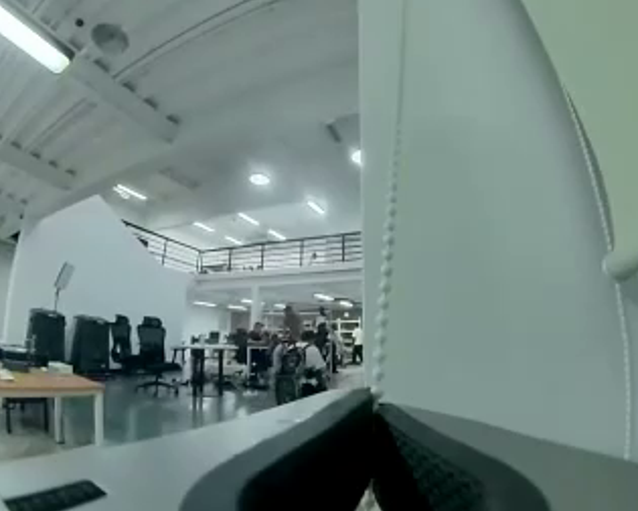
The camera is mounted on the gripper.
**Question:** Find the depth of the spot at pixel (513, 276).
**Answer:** 0.22 m.

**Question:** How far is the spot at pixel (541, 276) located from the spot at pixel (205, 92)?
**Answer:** Roughly 2.26 m in a straight line.

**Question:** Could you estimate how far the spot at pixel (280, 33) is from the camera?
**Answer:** The camera is 1.47 m from the spot at pixel (280, 33).

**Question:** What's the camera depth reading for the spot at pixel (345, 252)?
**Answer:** That's 4.32 m.

